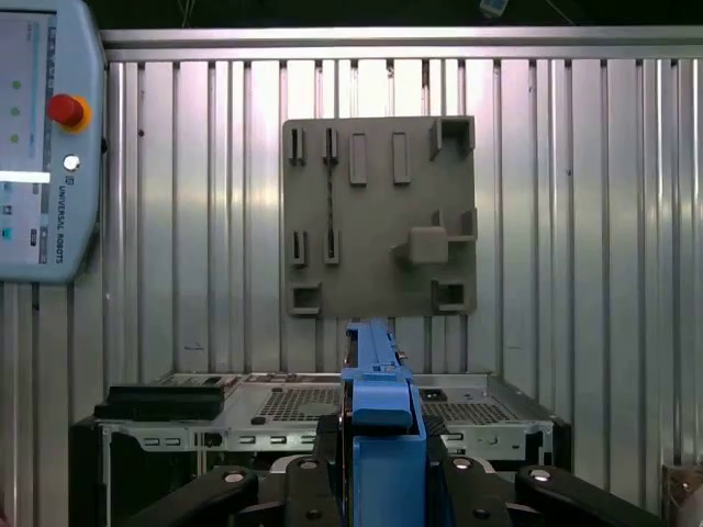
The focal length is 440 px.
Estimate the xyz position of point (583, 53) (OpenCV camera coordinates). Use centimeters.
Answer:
(26.3, -24.2, 48.3)

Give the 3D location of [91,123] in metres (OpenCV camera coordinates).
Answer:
(-0.265, -0.150, 0.446)

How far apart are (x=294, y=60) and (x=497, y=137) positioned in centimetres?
24.2

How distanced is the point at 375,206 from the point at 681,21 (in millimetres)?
1462

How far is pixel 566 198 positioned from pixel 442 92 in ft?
0.600

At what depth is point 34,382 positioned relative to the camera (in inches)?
19.15

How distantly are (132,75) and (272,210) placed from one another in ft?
0.723

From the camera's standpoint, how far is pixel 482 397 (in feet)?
1.414

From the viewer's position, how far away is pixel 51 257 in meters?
0.449

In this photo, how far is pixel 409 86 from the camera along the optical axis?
1.595 feet

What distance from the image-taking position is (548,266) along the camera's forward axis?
1.586ft

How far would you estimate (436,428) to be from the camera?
0.150 m

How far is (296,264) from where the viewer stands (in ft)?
1.501

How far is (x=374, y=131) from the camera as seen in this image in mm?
475

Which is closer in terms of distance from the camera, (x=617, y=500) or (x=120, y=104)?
(x=617, y=500)

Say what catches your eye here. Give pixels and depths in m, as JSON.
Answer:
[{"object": "fixture plate", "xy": [379, 214], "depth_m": 0.476}, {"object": "teach pendant", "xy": [44, 144], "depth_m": 0.451}]

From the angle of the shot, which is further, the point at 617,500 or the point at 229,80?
the point at 229,80
